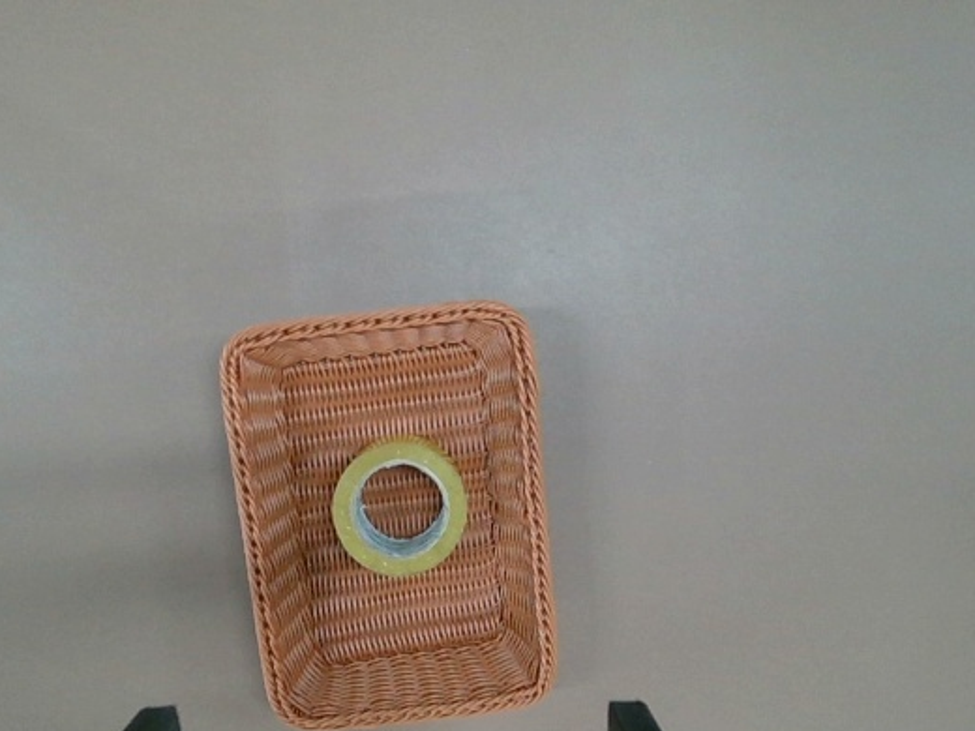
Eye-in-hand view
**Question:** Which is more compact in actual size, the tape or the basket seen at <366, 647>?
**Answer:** The tape.

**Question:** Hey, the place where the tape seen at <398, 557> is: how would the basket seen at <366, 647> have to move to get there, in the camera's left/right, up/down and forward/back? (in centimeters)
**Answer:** Right: 3.2 centimetres; up: 9.0 centimetres; back: 4.9 centimetres.

